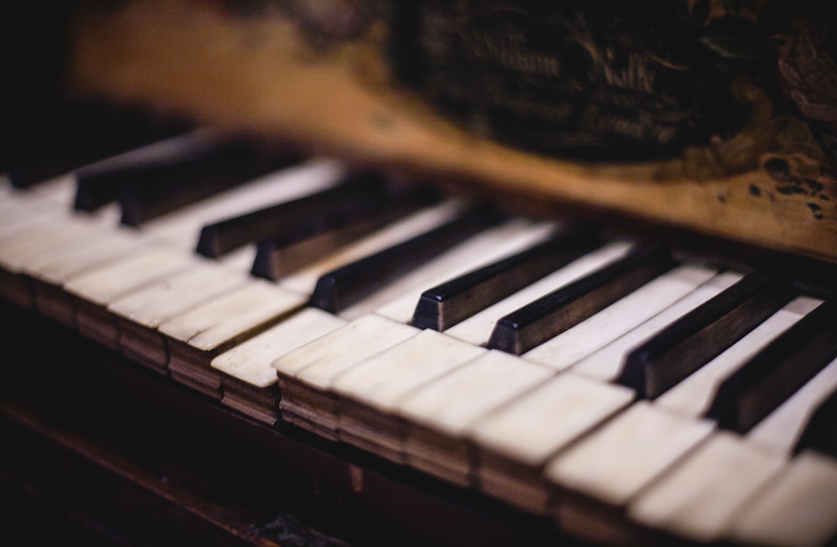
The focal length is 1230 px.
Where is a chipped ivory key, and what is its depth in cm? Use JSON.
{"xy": [627, 454], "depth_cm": 28.4}
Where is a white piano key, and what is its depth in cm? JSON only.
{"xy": [246, 200], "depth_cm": 42.9}
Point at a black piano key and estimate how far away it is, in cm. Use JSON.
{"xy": [294, 216], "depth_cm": 41.1}
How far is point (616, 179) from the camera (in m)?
0.379
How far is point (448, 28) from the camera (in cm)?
39.8
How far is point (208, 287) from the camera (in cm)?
36.7
